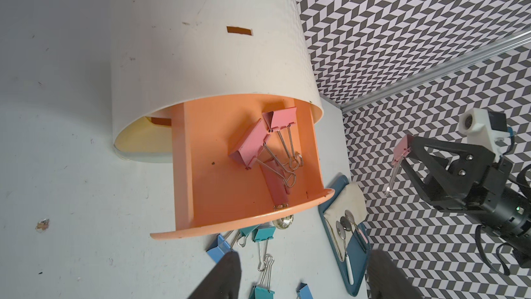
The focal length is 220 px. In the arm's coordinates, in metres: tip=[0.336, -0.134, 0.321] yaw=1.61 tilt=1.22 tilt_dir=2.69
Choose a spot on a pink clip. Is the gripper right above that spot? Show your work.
Pink clip: pixel (248, 149)
Going straight down, the gripper lands at: (96, 258)
Error right in the picture ≈ 0.054 m
Error up in the picture ≈ 0.096 m
Picture right, in the arm's axes = (cos(yaw), sin(yaw)) = (cos(1.61), sin(1.61)) = (-0.039, 0.999)
Picture up, in the arm's axes = (-sin(yaw), cos(yaw)) = (-0.999, -0.039)
Move = error right × picture right + error up × picture up = 0.054 × (-0.039, 0.999) + 0.096 × (-0.999, -0.039) = (-0.098, 0.050) m
New position = tip + move = (0.336, -0.134) + (-0.098, 0.050) = (0.238, -0.084) m
Length of the move = √((-0.098)² + 0.050²) = 0.110 m
Lined up (within 0.02 m)? 0.110 ≥ 0.02, so no
